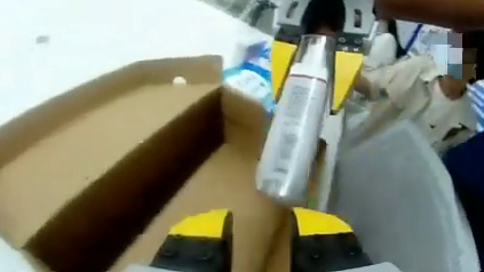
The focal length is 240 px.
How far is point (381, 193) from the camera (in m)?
0.308
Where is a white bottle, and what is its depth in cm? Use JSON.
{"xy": [292, 141], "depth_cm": 13.4}
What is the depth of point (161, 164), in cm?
22.8
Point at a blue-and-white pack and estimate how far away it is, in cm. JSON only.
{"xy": [252, 78], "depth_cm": 47.7}
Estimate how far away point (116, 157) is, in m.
0.160
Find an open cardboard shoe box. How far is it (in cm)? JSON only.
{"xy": [93, 118], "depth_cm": 24.1}
